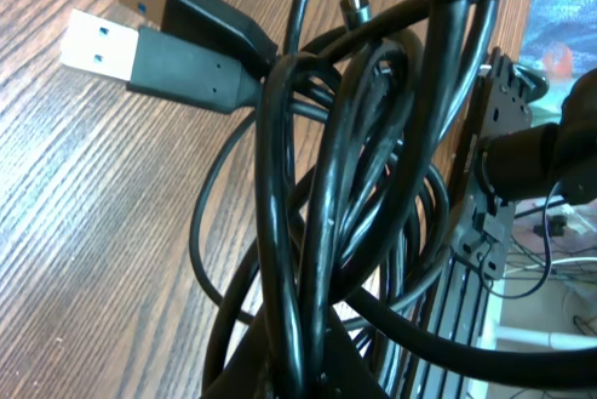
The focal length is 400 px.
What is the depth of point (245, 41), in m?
0.096
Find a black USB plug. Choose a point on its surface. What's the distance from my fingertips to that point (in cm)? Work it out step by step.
Where the fingertips would meet: at (301, 320), depth ≈ 9.5 cm
Black USB plug: at (173, 70), depth ≈ 9.0 cm
Forward = object depth − fingertip depth = 9.0 − 9.5 = -0.5 cm
Right of the fingertips ≈ -2.9 cm
Down from the fingertips ≈ -5.9 cm
Distance = √(forward² + right² + down²) = √((-0.5)² + (-2.9)² + (-5.9)²) = 6.6 cm
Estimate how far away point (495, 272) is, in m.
0.351
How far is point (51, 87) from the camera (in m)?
0.228
